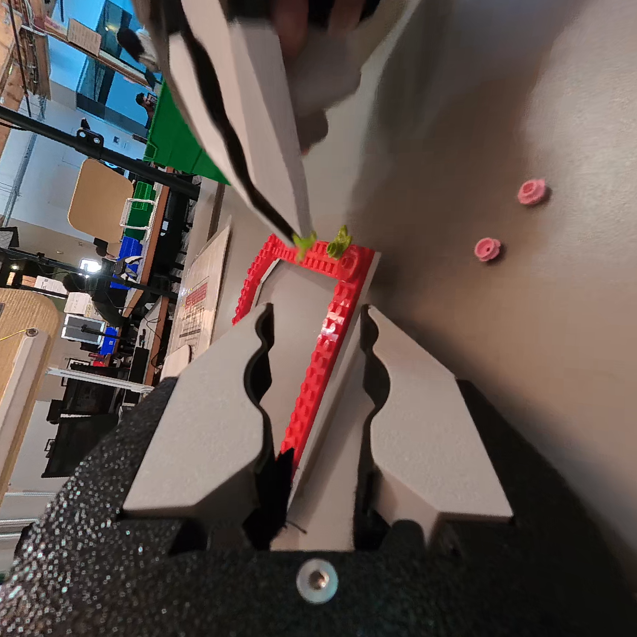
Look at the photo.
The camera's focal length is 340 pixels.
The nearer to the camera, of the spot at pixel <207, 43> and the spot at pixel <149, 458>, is the spot at pixel <149, 458>.
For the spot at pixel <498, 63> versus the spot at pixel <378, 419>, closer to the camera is the spot at pixel <378, 419>.
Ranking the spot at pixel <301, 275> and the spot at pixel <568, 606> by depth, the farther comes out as the spot at pixel <301, 275>.
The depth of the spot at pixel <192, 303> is 18.8 in.
